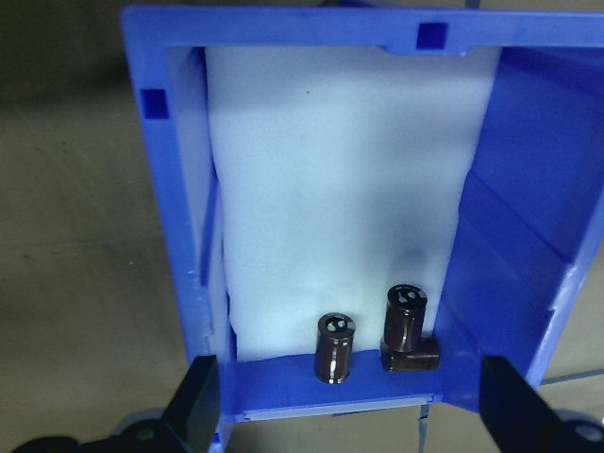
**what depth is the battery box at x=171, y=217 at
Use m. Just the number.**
0.188

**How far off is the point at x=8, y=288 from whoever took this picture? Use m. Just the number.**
0.335

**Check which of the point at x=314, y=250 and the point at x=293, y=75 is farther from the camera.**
point at x=314, y=250

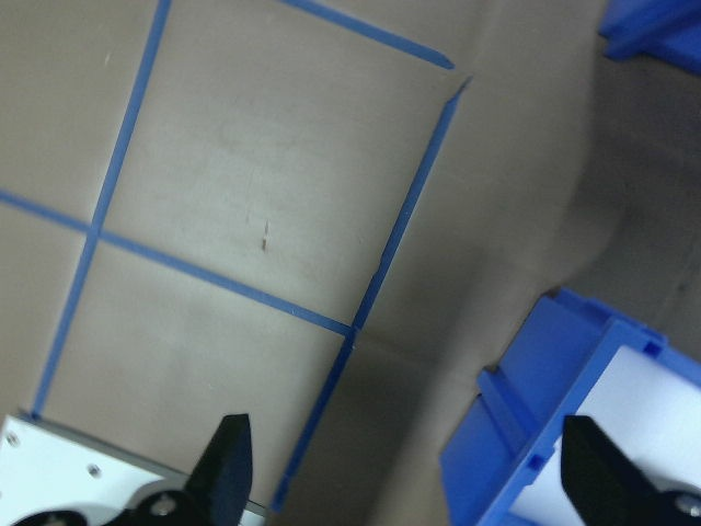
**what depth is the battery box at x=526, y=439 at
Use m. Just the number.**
0.326

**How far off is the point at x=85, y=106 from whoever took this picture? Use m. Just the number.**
0.417

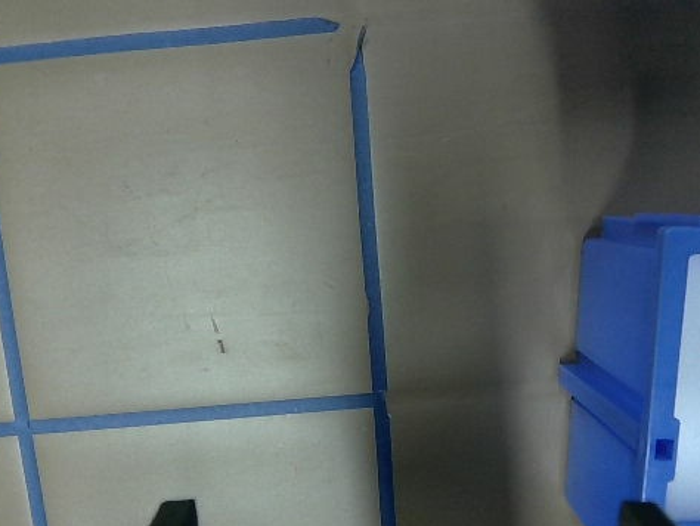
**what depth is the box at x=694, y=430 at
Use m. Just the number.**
0.425

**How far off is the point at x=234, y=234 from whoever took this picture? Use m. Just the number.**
0.438

